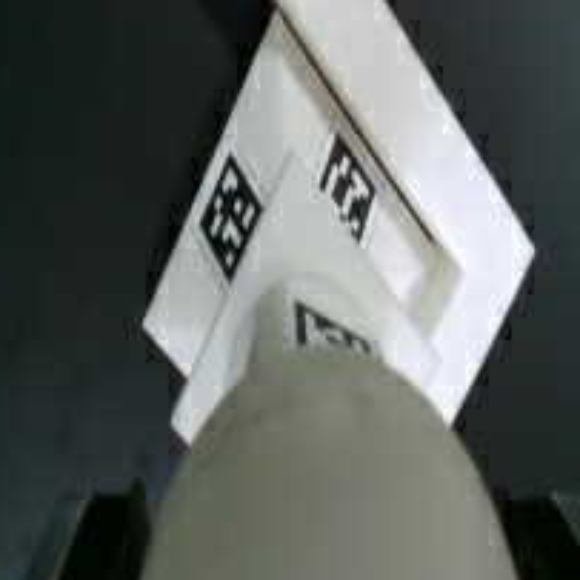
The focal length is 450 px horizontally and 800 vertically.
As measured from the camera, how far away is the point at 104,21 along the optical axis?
167mm

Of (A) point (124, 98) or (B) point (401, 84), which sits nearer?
(B) point (401, 84)

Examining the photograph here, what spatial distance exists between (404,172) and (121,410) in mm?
127

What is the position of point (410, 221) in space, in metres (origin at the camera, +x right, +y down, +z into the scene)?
(0.046, -0.015, 0.174)

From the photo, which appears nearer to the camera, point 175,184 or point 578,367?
point 175,184

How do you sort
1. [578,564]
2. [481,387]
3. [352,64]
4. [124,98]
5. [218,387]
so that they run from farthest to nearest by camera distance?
[481,387]
[124,98]
[352,64]
[218,387]
[578,564]

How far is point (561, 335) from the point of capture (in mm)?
204

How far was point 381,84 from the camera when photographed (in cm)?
14.8

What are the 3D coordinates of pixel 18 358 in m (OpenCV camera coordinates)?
(-0.111, 0.016, 0.184)

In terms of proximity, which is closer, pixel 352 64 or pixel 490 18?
pixel 352 64

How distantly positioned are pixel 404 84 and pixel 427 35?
0.038 metres

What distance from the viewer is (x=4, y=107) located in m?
0.169

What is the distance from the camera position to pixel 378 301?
126 mm

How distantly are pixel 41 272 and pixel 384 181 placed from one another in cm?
13.6

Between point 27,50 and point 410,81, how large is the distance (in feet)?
0.453

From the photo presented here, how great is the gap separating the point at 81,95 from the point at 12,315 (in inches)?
2.29

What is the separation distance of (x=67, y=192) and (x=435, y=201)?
13.9 centimetres

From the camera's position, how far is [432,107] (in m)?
0.151

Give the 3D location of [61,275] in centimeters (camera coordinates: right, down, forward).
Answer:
(-9.1, -0.3, 18.1)

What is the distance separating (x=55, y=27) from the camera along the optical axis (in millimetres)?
166

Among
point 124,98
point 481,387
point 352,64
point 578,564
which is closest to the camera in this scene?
point 578,564

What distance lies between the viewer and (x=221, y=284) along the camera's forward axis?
163 millimetres

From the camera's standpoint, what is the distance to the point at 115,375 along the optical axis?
7.44 inches
